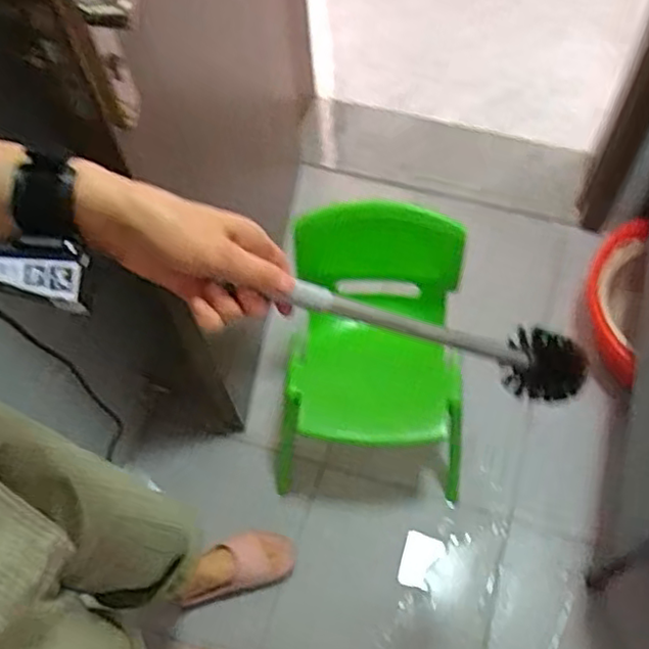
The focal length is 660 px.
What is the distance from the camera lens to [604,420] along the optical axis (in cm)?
128.4

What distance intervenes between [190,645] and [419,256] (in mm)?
827

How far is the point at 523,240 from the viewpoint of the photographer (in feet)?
5.286

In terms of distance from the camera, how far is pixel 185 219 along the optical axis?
17.06 inches

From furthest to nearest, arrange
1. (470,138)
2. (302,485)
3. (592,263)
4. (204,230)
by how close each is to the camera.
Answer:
(470,138)
(592,263)
(302,485)
(204,230)

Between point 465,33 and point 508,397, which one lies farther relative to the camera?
point 465,33

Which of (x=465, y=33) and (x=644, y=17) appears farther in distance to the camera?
(x=465, y=33)

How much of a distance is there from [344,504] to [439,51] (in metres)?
1.437

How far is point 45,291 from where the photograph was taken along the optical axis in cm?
41.8

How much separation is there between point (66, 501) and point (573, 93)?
5.792 feet

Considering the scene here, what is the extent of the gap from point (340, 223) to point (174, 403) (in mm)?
567

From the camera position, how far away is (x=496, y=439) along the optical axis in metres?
1.366

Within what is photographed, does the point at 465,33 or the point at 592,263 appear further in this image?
the point at 465,33

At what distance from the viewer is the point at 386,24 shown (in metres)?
2.169

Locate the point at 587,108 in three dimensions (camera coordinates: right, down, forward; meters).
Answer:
(0.753, -0.614, 1.836)

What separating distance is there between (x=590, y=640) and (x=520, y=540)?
21.5cm

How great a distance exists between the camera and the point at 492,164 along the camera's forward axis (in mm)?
1695

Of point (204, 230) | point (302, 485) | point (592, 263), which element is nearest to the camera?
point (204, 230)

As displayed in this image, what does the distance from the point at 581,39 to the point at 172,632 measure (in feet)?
6.222

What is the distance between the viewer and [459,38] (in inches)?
80.81

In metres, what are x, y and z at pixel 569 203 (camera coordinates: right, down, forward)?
(0.626, -0.306, 1.632)

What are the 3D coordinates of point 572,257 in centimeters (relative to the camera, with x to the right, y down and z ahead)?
(60.4, -16.3, 155.1)

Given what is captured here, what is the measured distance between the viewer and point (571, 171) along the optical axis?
1675 millimetres
